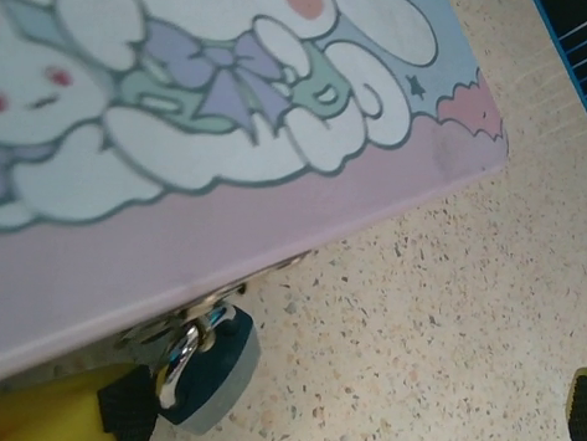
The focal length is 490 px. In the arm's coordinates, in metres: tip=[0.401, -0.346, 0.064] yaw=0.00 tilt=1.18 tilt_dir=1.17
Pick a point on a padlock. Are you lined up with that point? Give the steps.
Padlock: pixel (212, 360)
Going straight down, the gripper lands at: (223, 418)
Offset right in the picture ≈ -0.022 m
Offset up in the picture ≈ 0.006 m
Picture right, in the arm's axes = (cos(yaw), sin(yaw)) = (cos(0.00), sin(0.00)) = (1.000, 0.000)
Picture up, in the arm's axes = (-sin(yaw), cos(yaw)) = (0.000, 1.000)
Move = offset right · picture right + offset up · picture up = -0.022 · (1.000, 0.000) + 0.006 · (0.000, 1.000) = (-0.022, 0.006) m
Target = tip + move = (0.401, -0.346) + (-0.022, 0.006) = (0.379, -0.340) m
Distance to move = √((-0.022)² + 0.006²) = 0.023 m
Lined up (within 0.02 m)? 0.023 ≥ 0.02, so no
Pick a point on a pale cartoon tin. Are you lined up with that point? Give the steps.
Pale cartoon tin: pixel (202, 103)
Going straight down, the gripper lands at: (223, 418)
Offset right in the picture ≈ -0.052 m
Offset up in the picture ≈ 0.023 m
Picture right, in the arm's axes = (cos(yaw), sin(yaw)) = (cos(0.00), sin(0.00)) = (1.000, 0.000)
Picture up, in the arm's axes = (-sin(yaw), cos(yaw)) = (0.000, 1.000)
Move = offset right · picture right + offset up · picture up = -0.052 · (1.000, 0.000) + 0.023 · (0.000, 1.000) = (-0.052, 0.023) m
Target = tip + move = (0.401, -0.346) + (-0.052, 0.023) = (0.349, -0.323) m
Distance to move = √((-0.052)² + 0.023²) = 0.057 m
Lined up (within 0.02 m)? 0.057 ≥ 0.02, so no
